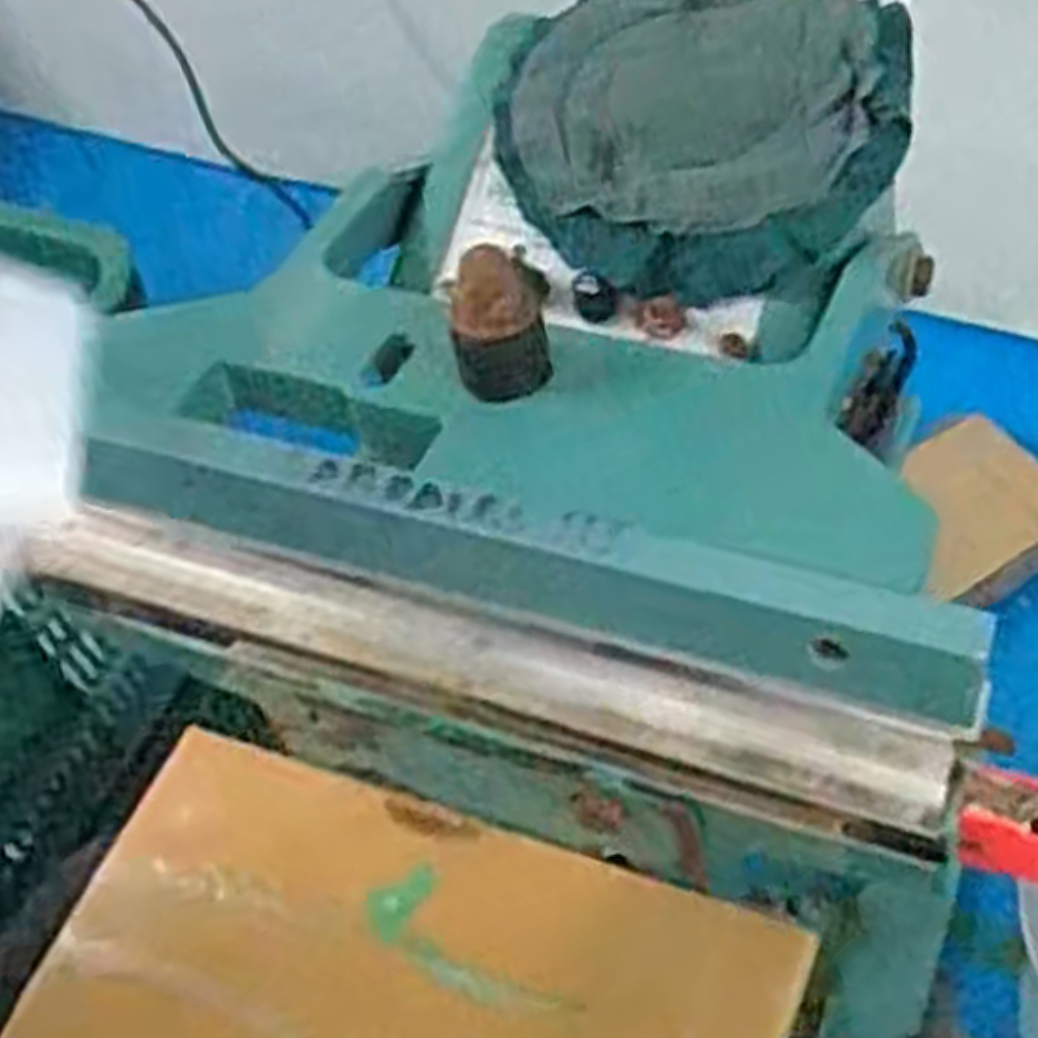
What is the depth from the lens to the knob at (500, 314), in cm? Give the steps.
Opposite edges: (487, 244), (506, 403)
True size across the line of sight ~ 5.3 cm
Size in pixels = sqrt((506 - 487)**2 + (403 - 244)**2) = 160 px
Focal length ~ 1410 px
Distance = focal length * true size / size in pixels = 1410 * 5.3 / 160 = 46.7 cm
